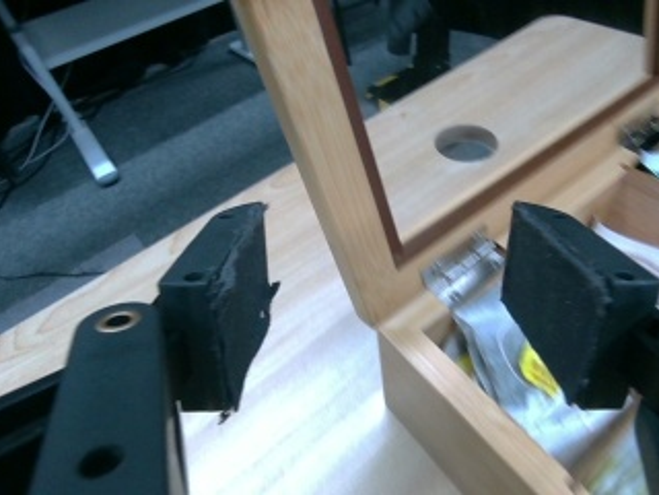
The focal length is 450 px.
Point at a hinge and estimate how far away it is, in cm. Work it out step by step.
Position in the image: (466, 271)
Endpoints: (452, 252), (479, 291)
Size in the image = sqrt((479 - 452)^2 + (291 - 252)^2) = 47 px
True size: about 1.9 cm
Distance = focal length * true size / size in the image = 450 * 1.9 / 47 = 18.2 cm
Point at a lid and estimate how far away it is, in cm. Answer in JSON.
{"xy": [540, 100], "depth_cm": 39.3}
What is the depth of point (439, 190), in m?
0.327
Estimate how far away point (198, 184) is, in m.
1.391
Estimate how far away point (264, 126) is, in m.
1.569
